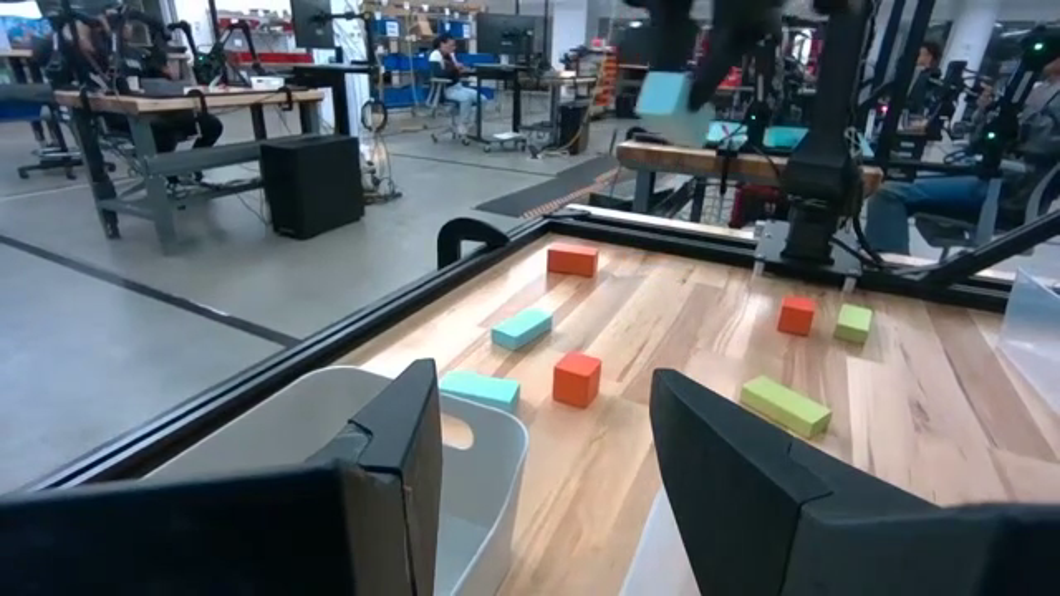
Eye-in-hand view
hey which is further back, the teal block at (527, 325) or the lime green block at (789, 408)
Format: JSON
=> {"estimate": "teal block"}
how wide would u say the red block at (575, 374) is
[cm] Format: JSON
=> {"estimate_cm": 3.6}
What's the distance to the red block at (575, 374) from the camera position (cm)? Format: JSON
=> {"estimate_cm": 41.4}
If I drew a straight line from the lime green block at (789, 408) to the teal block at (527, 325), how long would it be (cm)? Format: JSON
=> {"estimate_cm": 23.4}
